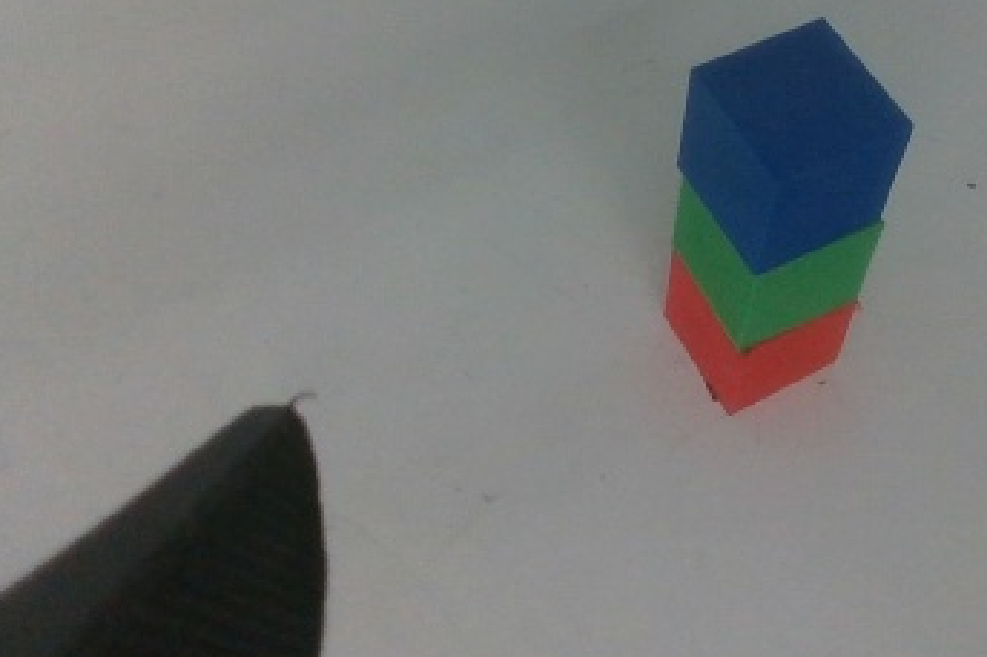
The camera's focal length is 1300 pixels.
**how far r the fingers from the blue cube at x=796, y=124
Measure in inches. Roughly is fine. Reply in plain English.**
The straight-line distance between the gripper tips and the blue cube at x=796, y=124 is 11in.

